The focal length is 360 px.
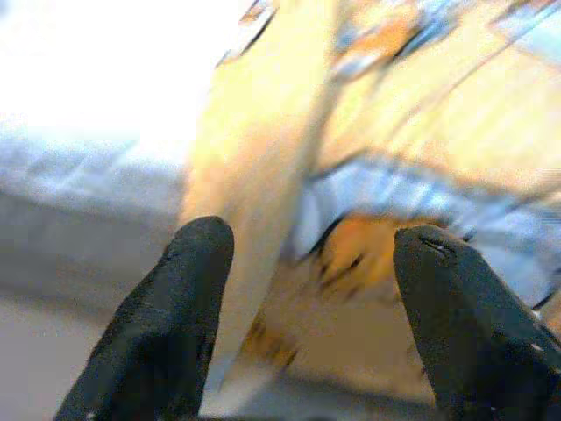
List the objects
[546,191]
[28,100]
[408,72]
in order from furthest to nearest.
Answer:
[28,100] → [408,72] → [546,191]

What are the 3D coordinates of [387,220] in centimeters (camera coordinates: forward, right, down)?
(34.4, 10.1, 1.1)

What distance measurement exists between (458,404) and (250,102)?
0.319m

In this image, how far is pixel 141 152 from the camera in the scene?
42.5 centimetres

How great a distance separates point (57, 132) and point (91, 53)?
134 millimetres

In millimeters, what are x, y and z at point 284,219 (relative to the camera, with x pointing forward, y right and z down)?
(352, 1, 10)

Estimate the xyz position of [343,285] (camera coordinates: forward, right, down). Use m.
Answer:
(0.401, 0.068, 0.086)

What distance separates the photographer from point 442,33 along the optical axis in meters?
0.384

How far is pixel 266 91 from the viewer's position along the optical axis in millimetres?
341

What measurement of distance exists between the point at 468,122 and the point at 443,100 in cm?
3.2

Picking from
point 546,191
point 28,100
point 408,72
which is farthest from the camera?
point 28,100

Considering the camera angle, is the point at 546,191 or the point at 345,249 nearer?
the point at 546,191

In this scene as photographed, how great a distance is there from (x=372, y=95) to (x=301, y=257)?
0.183m

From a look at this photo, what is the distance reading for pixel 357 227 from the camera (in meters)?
0.356

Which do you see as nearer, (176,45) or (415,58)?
(415,58)

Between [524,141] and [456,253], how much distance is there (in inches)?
11.66

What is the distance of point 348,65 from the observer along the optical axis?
35.2 cm

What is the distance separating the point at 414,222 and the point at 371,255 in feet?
0.186

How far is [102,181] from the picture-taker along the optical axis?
0.458m

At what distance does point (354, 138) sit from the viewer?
34.0cm

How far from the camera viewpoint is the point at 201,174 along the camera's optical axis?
351mm

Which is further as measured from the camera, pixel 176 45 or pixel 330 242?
pixel 176 45

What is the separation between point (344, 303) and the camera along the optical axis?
1.379ft
